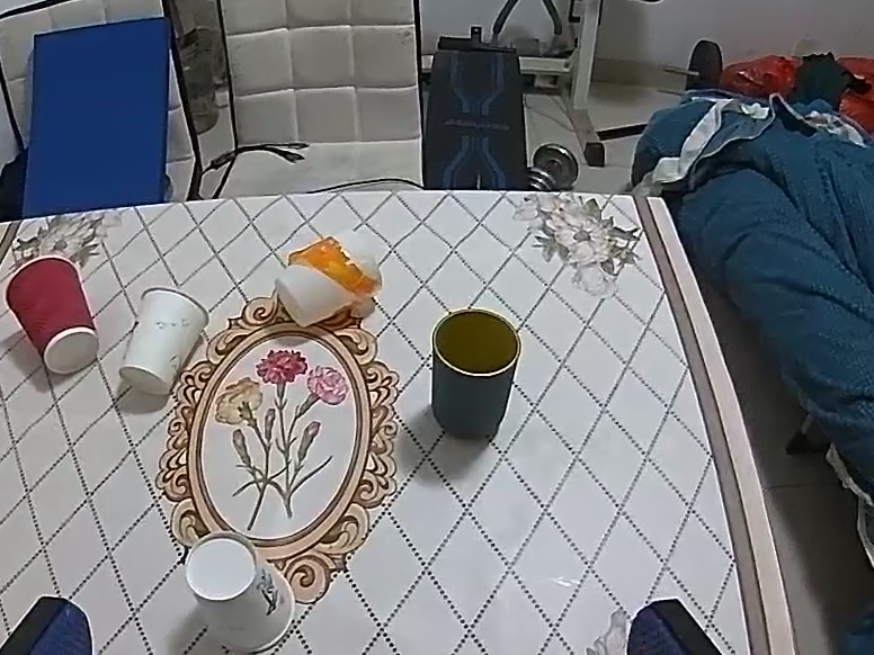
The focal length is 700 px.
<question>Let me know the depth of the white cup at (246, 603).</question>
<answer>46.4 cm</answer>
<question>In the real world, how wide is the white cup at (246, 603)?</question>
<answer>6.4 cm</answer>
